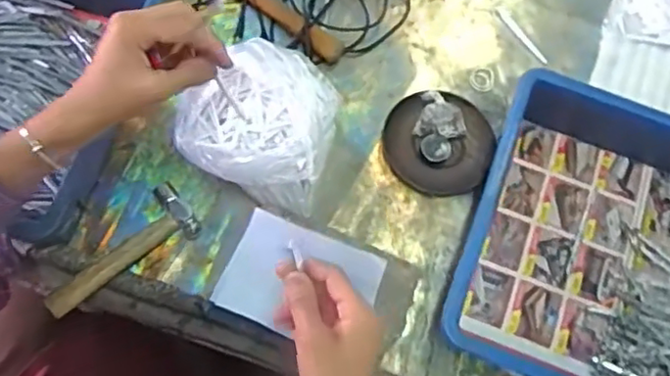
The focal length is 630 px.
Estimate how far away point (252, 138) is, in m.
0.57
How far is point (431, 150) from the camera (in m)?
0.65
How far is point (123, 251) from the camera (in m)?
0.58
